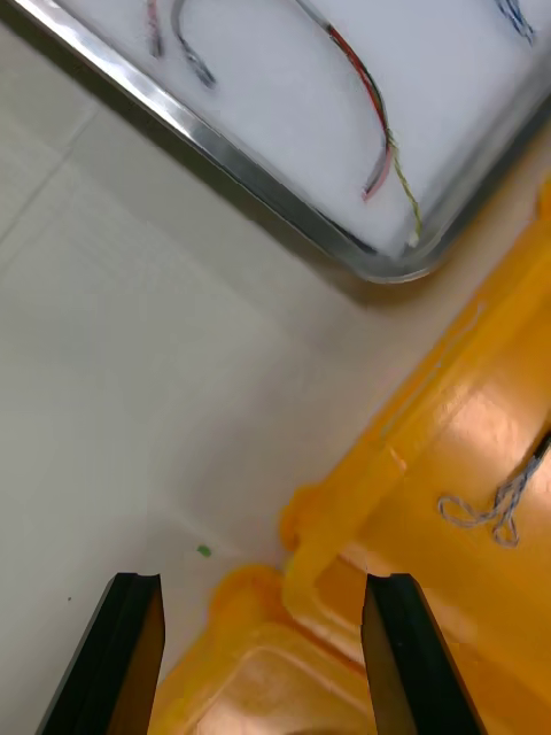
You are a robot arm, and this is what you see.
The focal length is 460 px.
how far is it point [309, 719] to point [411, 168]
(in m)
Approx. 0.344 m.
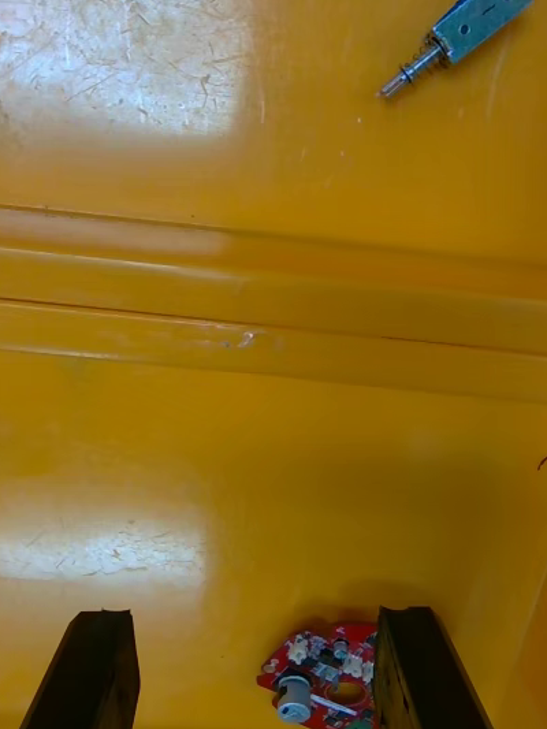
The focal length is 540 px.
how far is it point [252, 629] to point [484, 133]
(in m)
Approx. 0.244 m.
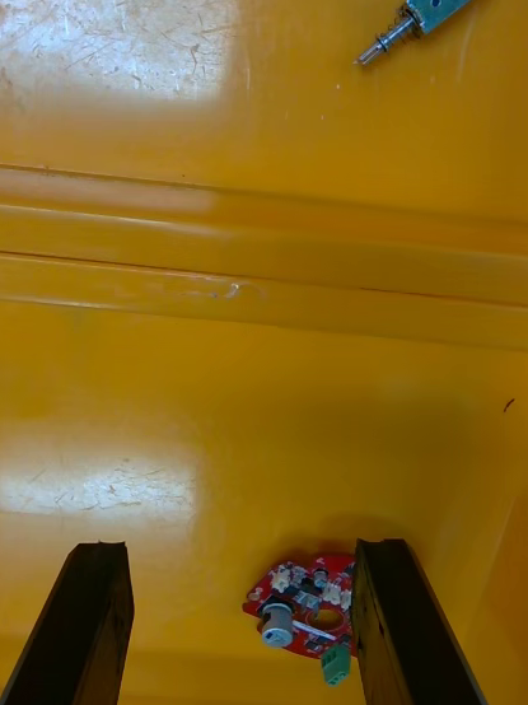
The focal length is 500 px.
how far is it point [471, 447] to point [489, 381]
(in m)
Approx. 0.036 m.
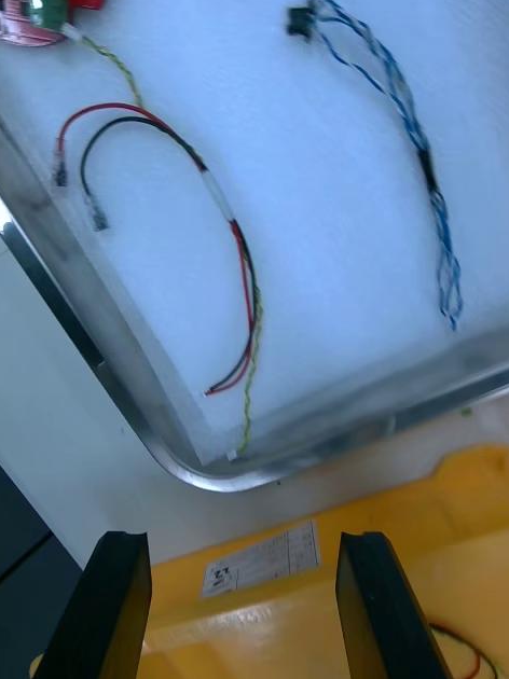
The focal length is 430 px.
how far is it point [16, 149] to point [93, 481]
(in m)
Approx. 0.200 m.
